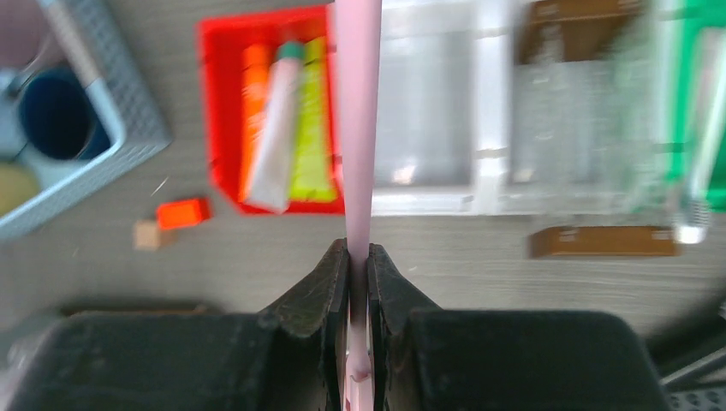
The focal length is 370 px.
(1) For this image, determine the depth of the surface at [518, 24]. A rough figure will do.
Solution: 29 centimetres
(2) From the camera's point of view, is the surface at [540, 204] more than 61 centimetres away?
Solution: no
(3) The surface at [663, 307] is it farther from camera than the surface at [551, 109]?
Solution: yes
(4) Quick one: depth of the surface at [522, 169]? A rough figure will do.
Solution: 32 centimetres
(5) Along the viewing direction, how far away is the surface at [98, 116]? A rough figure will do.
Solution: 34 centimetres
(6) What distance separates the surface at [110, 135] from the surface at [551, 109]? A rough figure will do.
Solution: 40 centimetres
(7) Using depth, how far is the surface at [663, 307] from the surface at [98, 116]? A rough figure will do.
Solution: 56 centimetres
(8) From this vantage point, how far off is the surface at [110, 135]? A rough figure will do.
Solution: 36 centimetres
